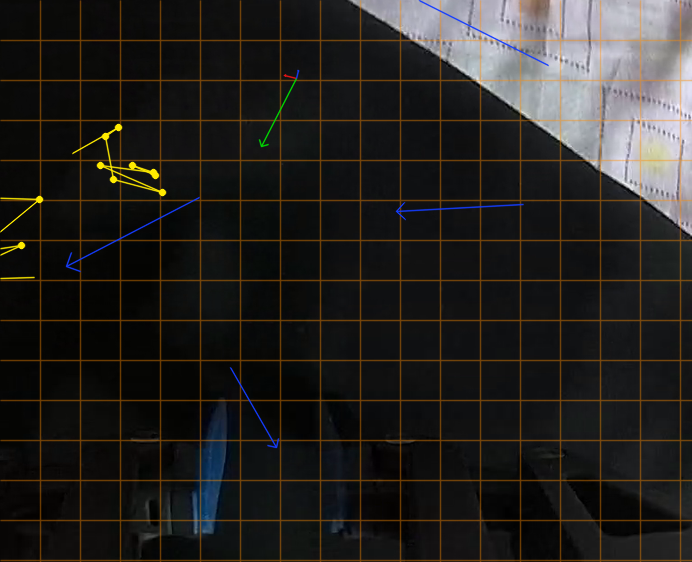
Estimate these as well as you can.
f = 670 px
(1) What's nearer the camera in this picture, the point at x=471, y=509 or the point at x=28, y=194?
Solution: The point at x=471, y=509
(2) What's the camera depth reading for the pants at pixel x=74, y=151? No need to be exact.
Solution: Roughly 15 centimetres
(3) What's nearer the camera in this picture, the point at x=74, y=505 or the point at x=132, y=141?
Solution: The point at x=74, y=505
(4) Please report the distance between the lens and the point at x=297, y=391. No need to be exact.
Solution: Roughly 14 centimetres
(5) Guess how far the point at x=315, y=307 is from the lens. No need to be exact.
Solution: Roughly 14 centimetres
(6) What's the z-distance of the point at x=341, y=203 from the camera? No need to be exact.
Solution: Roughly 14 centimetres
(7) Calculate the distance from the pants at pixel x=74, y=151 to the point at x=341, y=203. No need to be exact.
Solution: Roughly 7 centimetres
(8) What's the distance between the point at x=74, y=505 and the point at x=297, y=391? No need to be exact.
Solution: Roughly 7 centimetres
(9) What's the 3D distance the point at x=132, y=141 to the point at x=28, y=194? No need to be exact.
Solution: Roughly 3 centimetres
